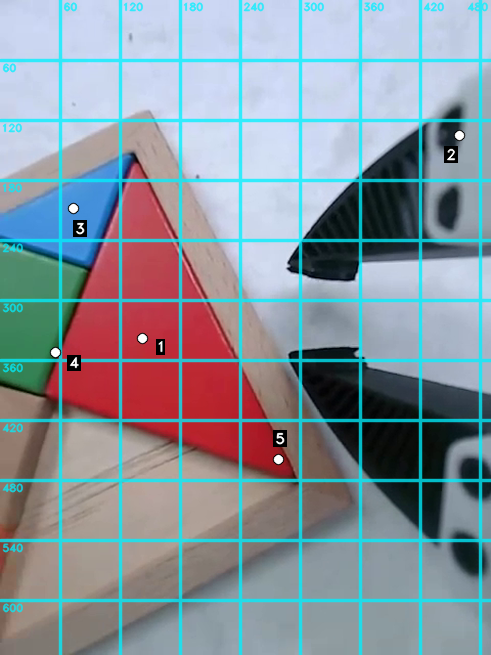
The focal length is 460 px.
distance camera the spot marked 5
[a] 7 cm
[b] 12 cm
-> b
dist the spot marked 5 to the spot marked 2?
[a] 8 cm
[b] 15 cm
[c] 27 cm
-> a
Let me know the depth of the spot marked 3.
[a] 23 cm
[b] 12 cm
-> b
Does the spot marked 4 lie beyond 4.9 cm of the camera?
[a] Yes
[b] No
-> a
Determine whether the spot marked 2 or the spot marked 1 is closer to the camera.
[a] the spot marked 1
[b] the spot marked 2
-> b
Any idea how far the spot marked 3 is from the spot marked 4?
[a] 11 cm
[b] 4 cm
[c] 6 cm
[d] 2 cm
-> b
